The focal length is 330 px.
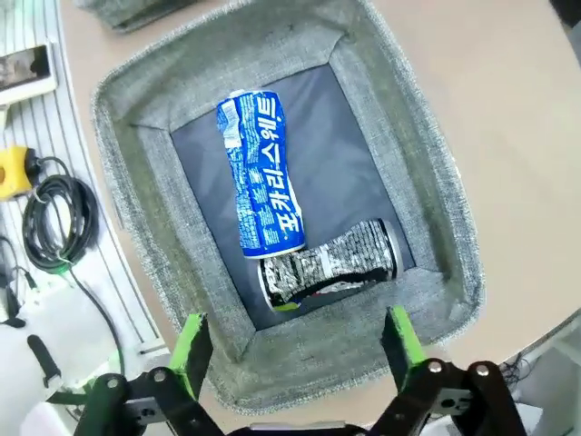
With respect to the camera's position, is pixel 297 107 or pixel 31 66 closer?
pixel 297 107

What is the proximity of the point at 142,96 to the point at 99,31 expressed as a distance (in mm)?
146

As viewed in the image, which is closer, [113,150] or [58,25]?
[113,150]

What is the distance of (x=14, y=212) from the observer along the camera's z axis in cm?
42.5

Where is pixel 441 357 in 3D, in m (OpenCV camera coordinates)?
(0.159, 0.140, 0.301)

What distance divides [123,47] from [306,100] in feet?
0.680

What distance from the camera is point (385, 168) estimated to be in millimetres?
276

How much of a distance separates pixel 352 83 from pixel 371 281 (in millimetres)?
173

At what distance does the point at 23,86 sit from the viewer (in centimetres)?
37.1

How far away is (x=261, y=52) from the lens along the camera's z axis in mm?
264

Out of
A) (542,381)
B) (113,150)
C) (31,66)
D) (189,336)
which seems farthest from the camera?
(542,381)

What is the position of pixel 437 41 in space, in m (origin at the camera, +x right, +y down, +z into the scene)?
(0.148, -0.186, 0.273)

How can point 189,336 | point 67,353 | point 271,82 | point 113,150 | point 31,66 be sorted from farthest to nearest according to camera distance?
point 31,66, point 67,353, point 271,82, point 113,150, point 189,336

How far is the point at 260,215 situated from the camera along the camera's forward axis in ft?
0.806

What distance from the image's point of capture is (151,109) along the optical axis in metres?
0.264

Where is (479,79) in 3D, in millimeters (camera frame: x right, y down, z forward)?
(194, -149, 275)

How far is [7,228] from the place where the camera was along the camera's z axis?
0.432m

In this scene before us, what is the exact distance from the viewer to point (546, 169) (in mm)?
280

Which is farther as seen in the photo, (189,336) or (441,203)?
(441,203)

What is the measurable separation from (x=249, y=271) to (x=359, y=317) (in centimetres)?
10.7

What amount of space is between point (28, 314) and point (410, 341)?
45.4 centimetres

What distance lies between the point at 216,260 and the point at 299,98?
162mm

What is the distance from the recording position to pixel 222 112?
247 mm
